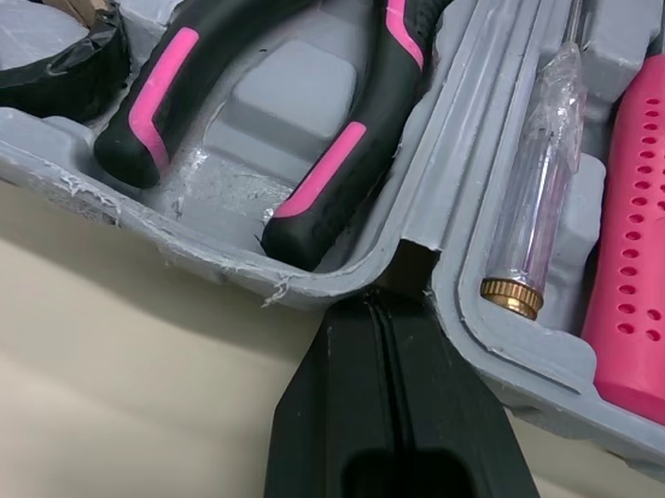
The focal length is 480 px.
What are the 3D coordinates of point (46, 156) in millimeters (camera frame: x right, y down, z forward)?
(-49, -16, 82)

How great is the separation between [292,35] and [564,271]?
0.083 m

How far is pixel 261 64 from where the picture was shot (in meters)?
0.108

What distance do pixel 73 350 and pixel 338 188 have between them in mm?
57

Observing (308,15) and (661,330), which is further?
(308,15)

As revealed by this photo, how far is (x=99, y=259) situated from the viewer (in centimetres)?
9.3

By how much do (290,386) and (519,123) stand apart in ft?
0.251

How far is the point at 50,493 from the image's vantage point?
0.076 m

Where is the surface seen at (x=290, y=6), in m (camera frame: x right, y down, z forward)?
(-0.011, -0.060, 0.119)

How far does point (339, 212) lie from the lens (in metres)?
0.088

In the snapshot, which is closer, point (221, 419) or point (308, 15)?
point (221, 419)

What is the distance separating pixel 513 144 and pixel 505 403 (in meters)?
0.054

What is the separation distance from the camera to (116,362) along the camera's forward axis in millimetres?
86

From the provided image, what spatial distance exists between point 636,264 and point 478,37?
0.063 m

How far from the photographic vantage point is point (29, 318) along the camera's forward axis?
8.7 cm

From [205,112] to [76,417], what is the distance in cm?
6.5

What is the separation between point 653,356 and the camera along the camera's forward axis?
0.283 feet

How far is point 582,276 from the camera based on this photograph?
0.105 m

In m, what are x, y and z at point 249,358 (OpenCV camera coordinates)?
(-0.016, 0.021, 0.090)

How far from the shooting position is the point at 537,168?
106 mm
